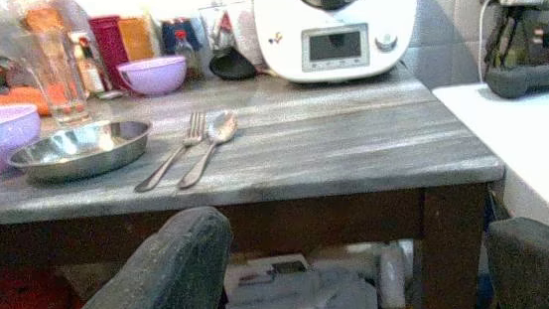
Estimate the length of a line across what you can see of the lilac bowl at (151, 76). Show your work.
Real size ≈ 12.3 cm
Opposite edges: (124, 81), (185, 72)
Size in the image = sqrt((185 - 124)^2 + (81 - 72)^2) = 62 px
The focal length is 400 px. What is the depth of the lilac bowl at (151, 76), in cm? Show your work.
Depth = focal length * real size / size in the image = 400 * 12.3 / 62 = 79.4 cm
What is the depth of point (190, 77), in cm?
95.3
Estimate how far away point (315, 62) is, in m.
0.71
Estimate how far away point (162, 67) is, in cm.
81.1
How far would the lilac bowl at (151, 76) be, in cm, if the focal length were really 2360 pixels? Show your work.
Depth = focal length * real size / size in the image = 2360 * 12.3 / 62 = 468.2 cm
